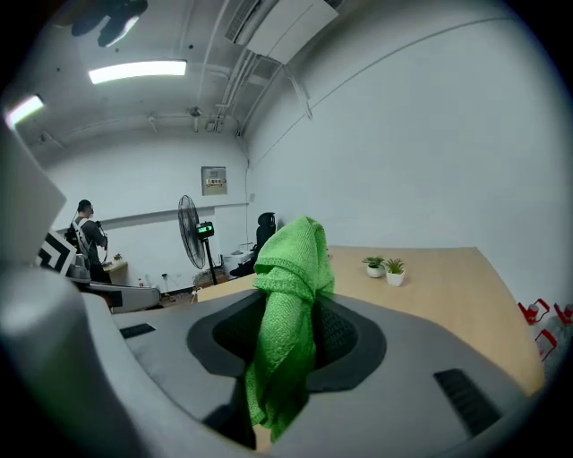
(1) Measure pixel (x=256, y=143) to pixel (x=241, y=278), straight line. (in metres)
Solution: 2.30
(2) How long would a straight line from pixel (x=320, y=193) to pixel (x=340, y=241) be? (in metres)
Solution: 0.47
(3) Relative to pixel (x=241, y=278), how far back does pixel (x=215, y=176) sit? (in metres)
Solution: 1.61
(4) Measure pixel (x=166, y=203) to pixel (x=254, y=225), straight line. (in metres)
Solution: 1.59
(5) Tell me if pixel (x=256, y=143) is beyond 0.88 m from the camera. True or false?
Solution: True.
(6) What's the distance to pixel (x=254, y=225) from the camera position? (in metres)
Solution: 2.44
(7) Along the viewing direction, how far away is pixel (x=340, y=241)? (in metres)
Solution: 1.13
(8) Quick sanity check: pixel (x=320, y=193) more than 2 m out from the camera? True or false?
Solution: False.
